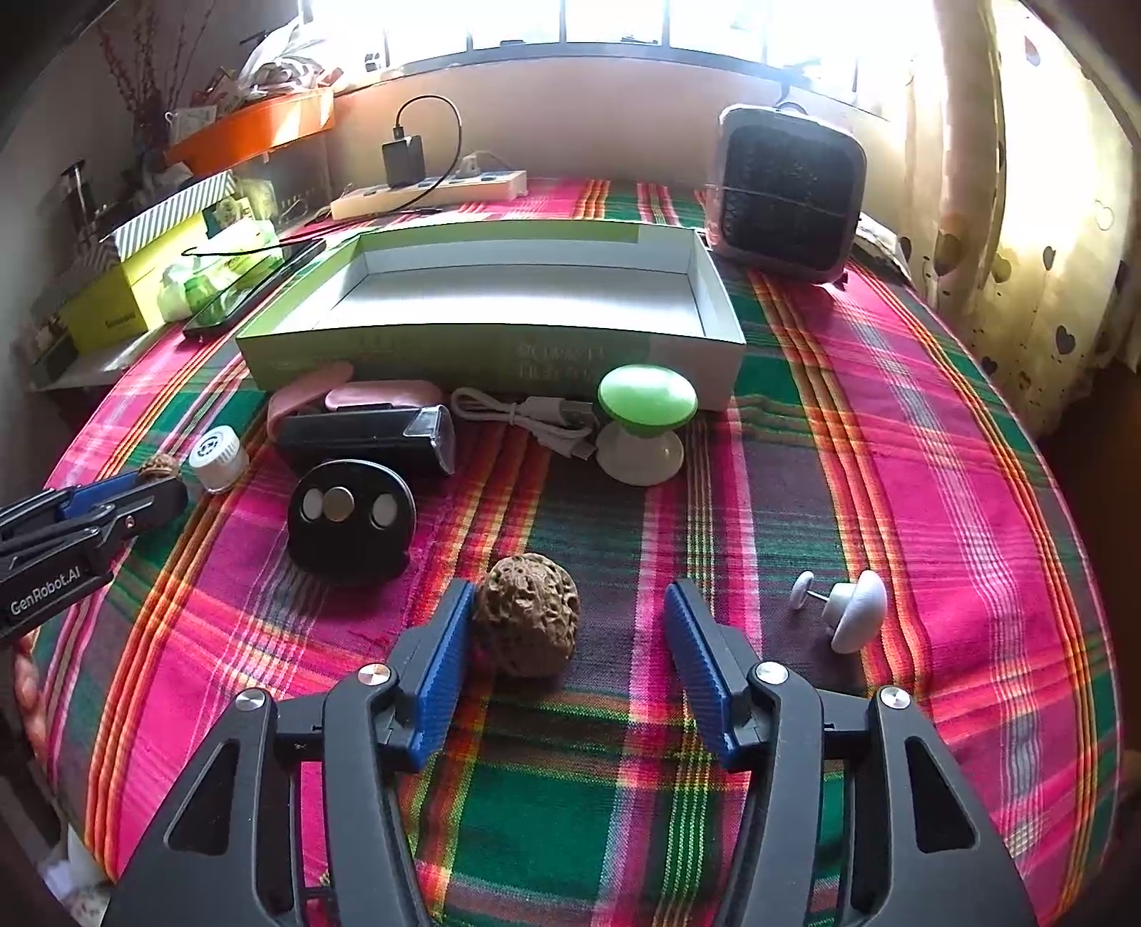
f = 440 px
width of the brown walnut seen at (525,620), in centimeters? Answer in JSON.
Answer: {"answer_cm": 2.5}
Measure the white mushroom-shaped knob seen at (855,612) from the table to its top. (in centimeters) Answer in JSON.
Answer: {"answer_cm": 2.4}
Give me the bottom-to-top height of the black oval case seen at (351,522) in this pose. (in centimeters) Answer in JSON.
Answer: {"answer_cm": 2.7}
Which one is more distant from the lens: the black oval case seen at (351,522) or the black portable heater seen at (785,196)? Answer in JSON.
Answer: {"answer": "black portable heater"}
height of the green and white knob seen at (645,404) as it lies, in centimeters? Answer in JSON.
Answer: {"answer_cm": 3.0}
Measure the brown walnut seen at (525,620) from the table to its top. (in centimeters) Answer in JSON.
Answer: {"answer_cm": 2.5}
